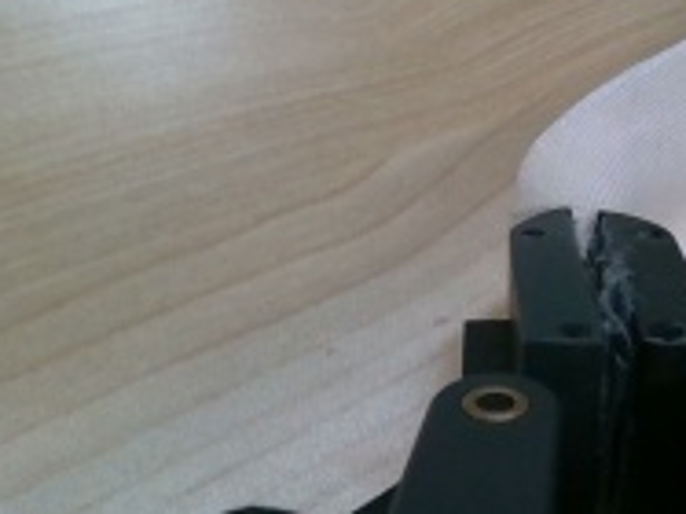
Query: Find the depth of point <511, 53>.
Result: Roughly 17.6 centimetres
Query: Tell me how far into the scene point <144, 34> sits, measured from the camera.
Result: Roughly 17.0 centimetres
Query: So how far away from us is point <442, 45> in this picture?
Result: Roughly 17.5 centimetres
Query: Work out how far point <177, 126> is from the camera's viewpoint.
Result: Roughly 15.8 centimetres
